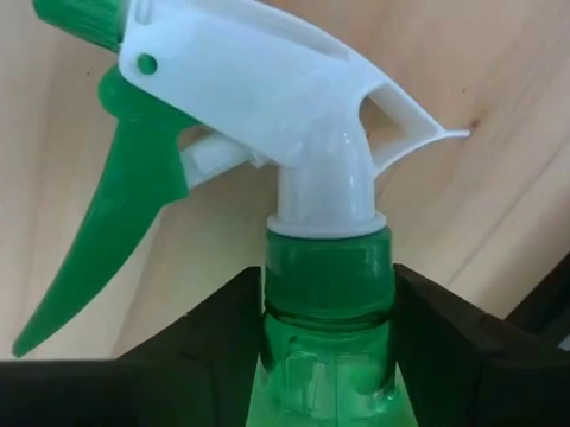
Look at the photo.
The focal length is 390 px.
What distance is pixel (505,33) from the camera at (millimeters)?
Maybe 94 millimeters.

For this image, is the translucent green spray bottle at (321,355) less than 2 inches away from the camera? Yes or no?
no

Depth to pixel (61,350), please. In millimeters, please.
The camera is 130 millimeters from pixel (61,350).

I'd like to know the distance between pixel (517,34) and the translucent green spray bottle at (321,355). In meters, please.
0.091 meters or so.

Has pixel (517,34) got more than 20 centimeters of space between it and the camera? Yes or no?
no

